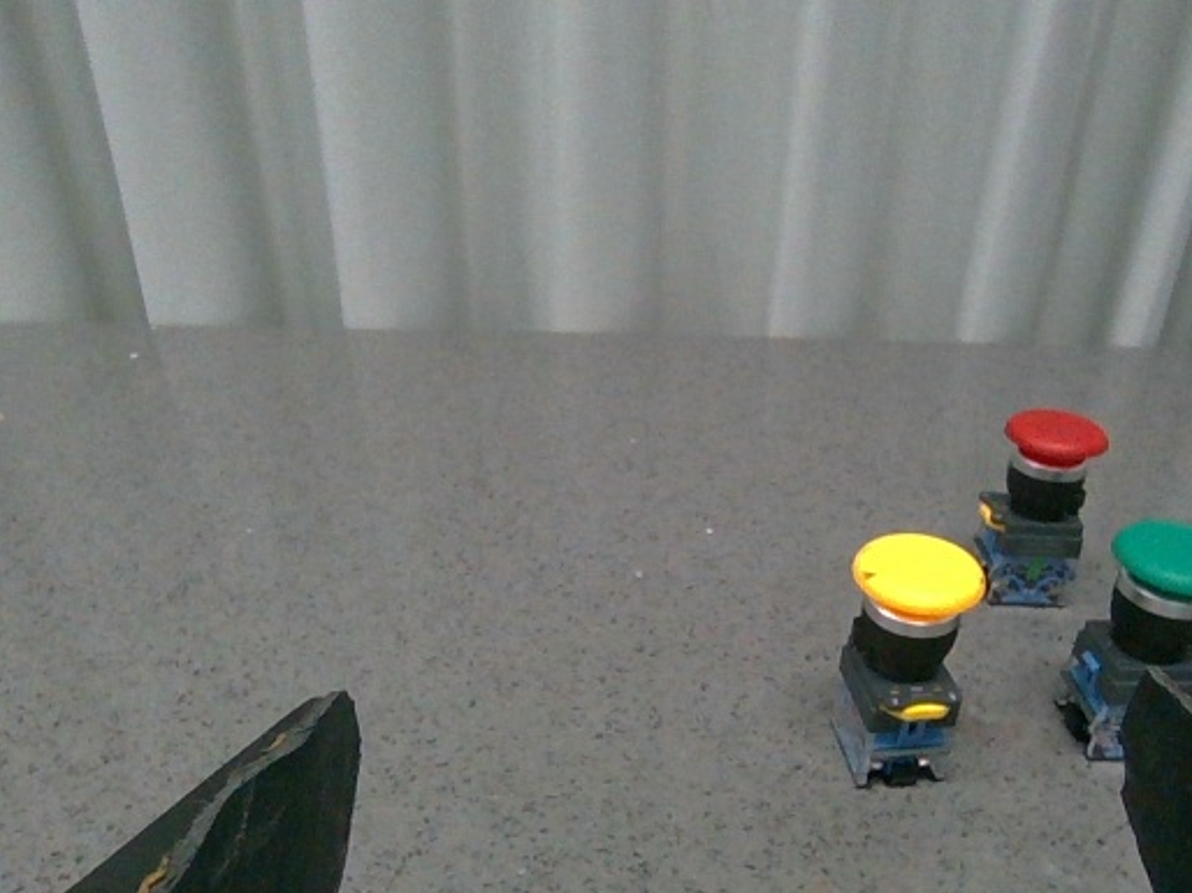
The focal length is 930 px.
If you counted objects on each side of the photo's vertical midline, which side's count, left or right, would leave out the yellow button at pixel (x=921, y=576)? Left
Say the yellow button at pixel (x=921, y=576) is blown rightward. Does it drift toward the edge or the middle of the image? The edge
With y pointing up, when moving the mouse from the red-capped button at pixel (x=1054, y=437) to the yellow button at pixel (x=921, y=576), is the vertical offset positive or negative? Negative
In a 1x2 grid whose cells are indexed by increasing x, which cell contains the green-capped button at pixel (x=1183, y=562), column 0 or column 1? Column 1
